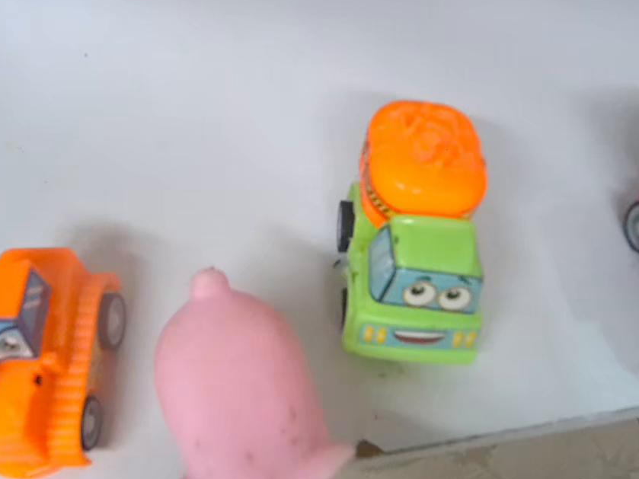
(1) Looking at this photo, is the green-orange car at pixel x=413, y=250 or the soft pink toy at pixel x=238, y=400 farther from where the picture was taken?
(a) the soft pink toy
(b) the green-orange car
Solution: b
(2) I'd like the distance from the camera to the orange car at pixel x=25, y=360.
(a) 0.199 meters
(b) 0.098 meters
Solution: b
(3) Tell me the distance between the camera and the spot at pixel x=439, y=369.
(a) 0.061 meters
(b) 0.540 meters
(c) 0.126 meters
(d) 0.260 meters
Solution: c
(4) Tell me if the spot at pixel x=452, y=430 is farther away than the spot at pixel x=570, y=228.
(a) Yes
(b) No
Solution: b
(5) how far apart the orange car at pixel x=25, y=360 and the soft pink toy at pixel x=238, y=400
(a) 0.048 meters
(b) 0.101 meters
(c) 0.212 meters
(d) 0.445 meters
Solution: a
